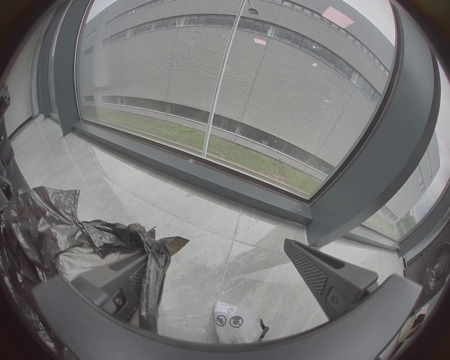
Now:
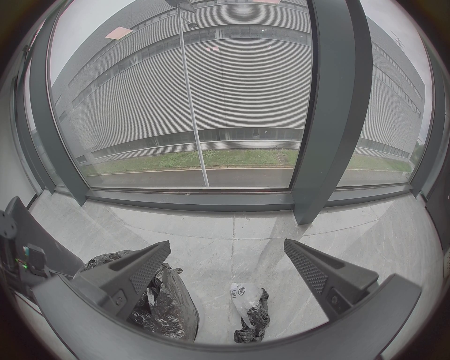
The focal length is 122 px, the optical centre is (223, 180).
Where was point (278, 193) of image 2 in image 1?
[297, 201]
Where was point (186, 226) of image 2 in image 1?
[175, 200]
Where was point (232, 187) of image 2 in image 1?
[250, 174]
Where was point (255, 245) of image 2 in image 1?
[259, 256]
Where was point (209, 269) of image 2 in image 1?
[190, 273]
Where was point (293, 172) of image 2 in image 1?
[323, 185]
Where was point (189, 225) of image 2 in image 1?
[178, 201]
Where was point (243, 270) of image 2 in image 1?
[237, 286]
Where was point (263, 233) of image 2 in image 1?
[271, 244]
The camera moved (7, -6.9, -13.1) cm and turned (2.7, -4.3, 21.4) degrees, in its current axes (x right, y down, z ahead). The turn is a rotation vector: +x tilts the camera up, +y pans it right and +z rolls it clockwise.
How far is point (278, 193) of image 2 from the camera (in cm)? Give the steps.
In image 1: (297, 201)
Lens distortion: too large to triangulate
Depth ~ 51.2 cm
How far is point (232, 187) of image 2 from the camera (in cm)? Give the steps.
In image 1: (250, 174)
Lens distortion: small
With the camera's turn undone = (250, 174) rotated by (-2.7, 4.3, -21.4) degrees = (256, 168)
Shift in x = 256 - 232 = 24 px
Pixels from centre = 256 - 223 = 33 px
Depth = (focal length * move right - pixels from centre * move ahead) / shift = (122 * 7 - 33 * (-13.1)) / 24 = (854 - (-432.3)) / 24 = 1286.3 / 24 = 53.6 cm
